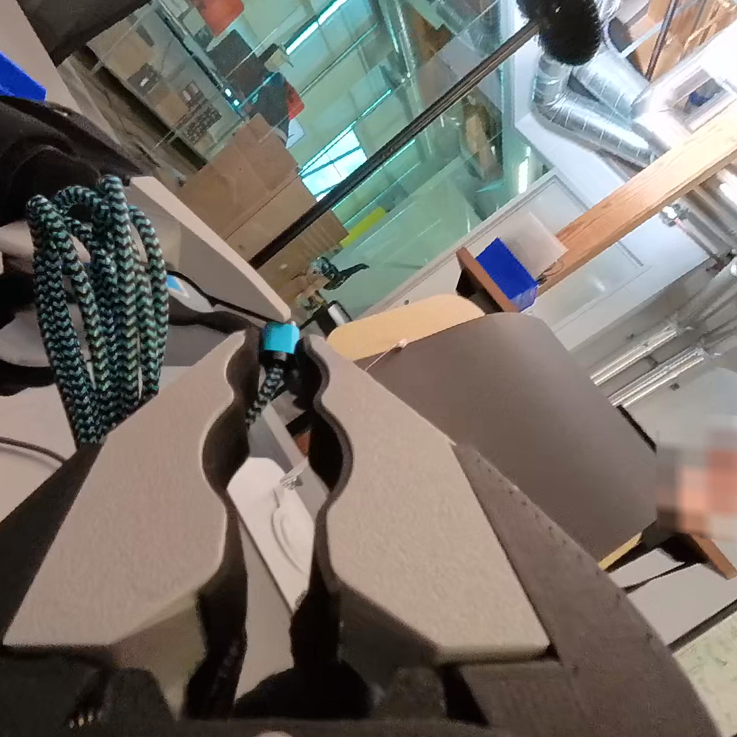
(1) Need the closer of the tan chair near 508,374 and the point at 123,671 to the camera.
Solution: That's the point at 123,671.
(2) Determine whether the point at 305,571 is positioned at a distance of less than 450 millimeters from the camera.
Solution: no
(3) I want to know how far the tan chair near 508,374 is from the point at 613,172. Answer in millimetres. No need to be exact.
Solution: That's roughly 4106 millimeters.
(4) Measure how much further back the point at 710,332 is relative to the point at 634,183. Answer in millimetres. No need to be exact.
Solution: The point at 710,332 sits 1352 millimeters further back.
